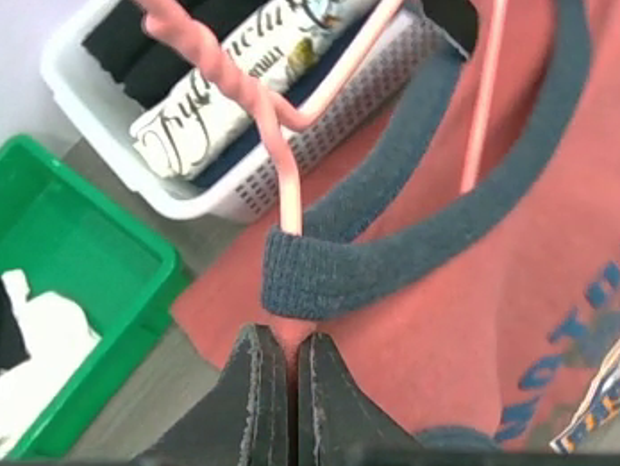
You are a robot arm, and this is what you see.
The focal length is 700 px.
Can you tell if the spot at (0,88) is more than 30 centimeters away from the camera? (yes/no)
yes
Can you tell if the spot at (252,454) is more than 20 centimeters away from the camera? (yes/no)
no
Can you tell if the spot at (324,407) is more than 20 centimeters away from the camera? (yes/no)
no
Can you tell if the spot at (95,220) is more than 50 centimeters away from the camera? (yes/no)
yes
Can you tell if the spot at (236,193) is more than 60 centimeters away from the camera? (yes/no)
no
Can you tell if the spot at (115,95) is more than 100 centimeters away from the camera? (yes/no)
no
